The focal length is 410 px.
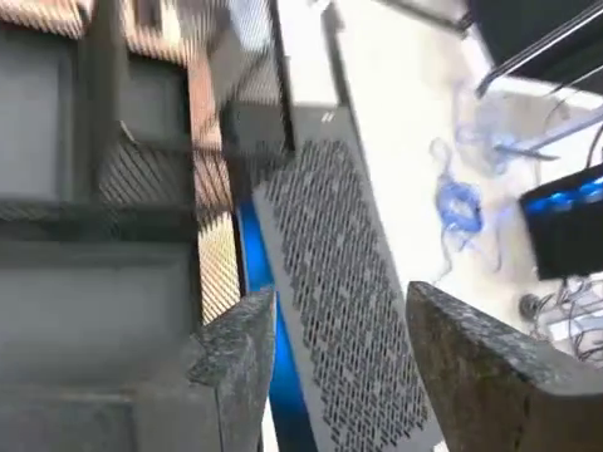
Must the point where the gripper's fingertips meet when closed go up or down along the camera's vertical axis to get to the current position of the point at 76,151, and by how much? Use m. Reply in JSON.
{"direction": "up", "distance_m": 0.053}

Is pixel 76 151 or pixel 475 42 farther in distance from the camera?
pixel 475 42

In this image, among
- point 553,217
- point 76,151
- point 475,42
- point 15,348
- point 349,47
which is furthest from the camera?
point 475,42

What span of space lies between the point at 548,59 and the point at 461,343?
8.901 ft

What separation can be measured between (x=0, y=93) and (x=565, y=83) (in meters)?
3.177

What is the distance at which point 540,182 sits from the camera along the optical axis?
2.340 meters

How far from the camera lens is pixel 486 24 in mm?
2267

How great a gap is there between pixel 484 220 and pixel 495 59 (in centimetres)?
101.9

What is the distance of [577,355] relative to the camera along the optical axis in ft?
6.523

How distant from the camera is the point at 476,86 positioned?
88.40 inches

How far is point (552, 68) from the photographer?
2.364m

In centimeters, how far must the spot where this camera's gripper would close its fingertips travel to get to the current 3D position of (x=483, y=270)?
187.1

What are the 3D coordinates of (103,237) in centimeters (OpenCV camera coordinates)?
(-8.9, 0.5, 18.1)

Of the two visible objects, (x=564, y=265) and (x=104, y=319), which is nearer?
(x=104, y=319)

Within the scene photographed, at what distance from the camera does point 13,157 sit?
0.550ft

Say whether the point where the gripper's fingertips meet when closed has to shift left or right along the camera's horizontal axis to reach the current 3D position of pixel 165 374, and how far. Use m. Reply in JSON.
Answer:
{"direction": "left", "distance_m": 0.031}

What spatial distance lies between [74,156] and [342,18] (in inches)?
71.76

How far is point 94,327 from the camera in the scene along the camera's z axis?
0.168 m

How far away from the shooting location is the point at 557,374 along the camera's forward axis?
0.192 ft

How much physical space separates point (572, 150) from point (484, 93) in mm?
812

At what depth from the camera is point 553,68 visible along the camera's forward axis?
93.27 inches

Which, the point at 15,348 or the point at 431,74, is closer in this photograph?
the point at 15,348

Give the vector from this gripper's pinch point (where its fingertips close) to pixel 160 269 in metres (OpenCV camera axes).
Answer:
(-0.078, 0.002, 0.083)

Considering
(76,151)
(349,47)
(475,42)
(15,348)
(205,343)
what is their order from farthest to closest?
(475,42) > (349,47) > (76,151) > (15,348) > (205,343)

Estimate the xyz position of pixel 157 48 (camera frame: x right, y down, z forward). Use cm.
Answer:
(-7.9, -9.7, 22.0)

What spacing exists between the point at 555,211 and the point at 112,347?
2.242 m

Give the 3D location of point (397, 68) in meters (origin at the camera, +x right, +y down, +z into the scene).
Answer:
(0.445, -0.730, 1.871)
